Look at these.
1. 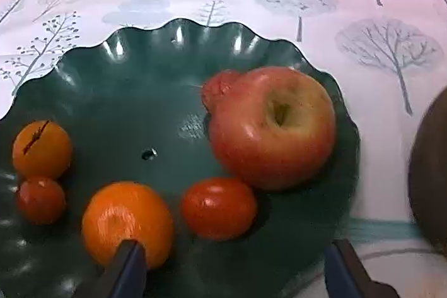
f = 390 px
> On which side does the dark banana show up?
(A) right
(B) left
(A) right
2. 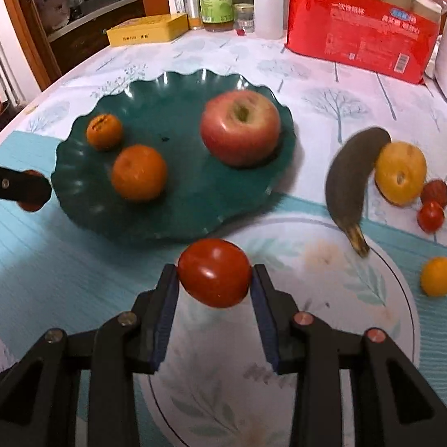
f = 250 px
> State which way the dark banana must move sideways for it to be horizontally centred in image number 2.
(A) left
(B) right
(A) left
